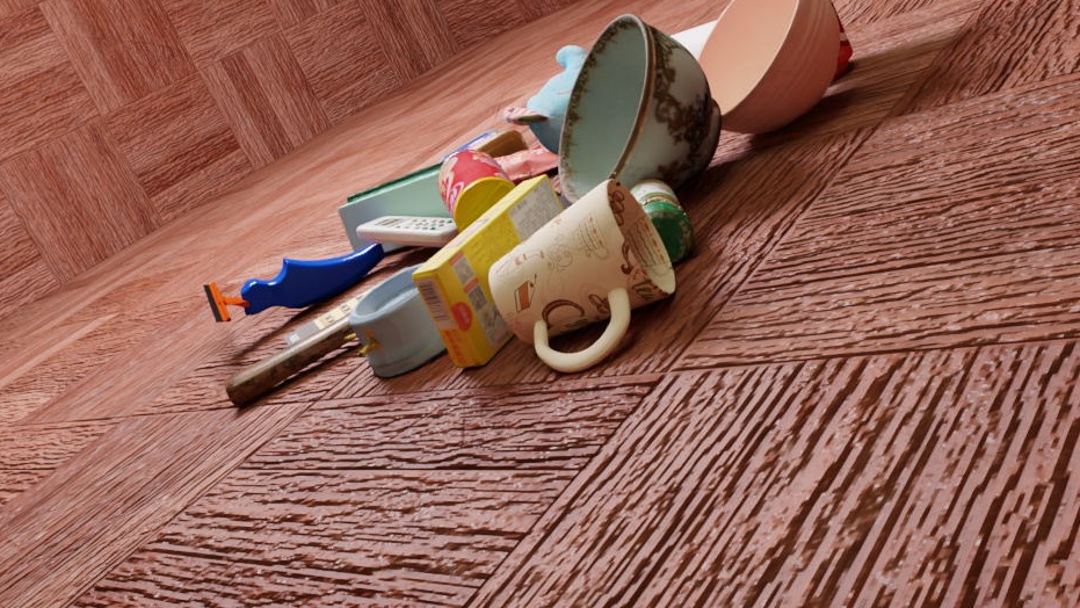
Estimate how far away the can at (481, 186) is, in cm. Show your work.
Endpoints: (445, 205), (498, 162)
Actual span ~ 6.4 cm
Span in the image = sqrt((498 - 445)**2 + (205 - 162)**2) = 68 px
Focal length ~ 1060 px
Distance = focal length * actual span / span in the image = 1060 * 6.4 / 68 = 99.8 cm
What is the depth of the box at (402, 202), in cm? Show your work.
Endpoints: (342, 224), (440, 191)
Actual span ~ 11.3 cm
Span in the image = sqrt((440 - 342)**2 + (224 - 191)**2) = 103 px
Distance = focal length * actual span / span in the image = 1060 * 11.3 / 103 = 116.3 cm
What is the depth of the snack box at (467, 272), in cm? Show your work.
Endpoints: (431, 317), (564, 206)
Actual span ~ 12.3 cm
Span in the image = sqrt((564 - 431)**2 + (317 - 206)**2) = 173 px
Distance = focal length * actual span / span in the image = 1060 * 12.3 / 173 = 75.4 cm
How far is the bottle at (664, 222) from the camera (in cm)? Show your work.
Endpoints: (643, 181), (686, 257)
Actual span ~ 6.2 cm
Span in the image = sqrt((686 - 643)**2 + (257 - 181)**2) = 87 px
Distance = focal length * actual span / span in the image = 1060 * 6.2 / 87 = 75.5 cm
